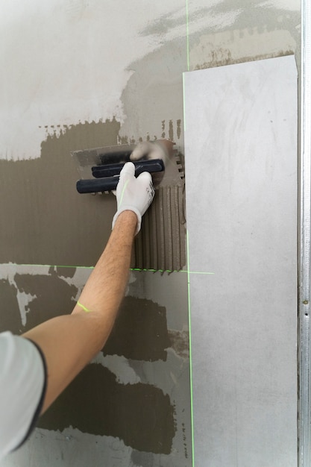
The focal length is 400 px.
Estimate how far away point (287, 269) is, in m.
0.851
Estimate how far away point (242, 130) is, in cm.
85.8
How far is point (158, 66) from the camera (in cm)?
91.6
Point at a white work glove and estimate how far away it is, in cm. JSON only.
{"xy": [133, 193], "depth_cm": 90.5}
